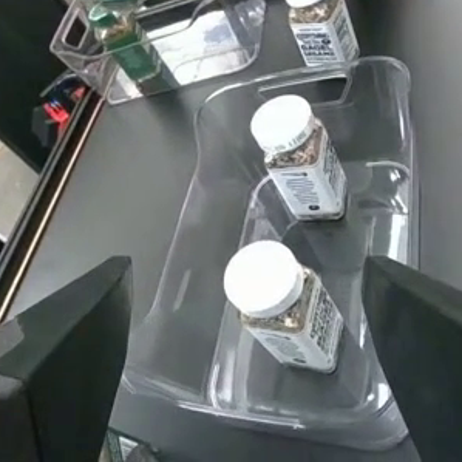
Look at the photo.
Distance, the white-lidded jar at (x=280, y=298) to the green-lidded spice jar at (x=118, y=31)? Roughly 442 millimeters.
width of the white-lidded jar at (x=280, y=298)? Roughly 54 millimeters.
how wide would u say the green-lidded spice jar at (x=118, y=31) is Roughly 50 millimeters.
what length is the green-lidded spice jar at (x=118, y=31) Roughly 106 millimeters.
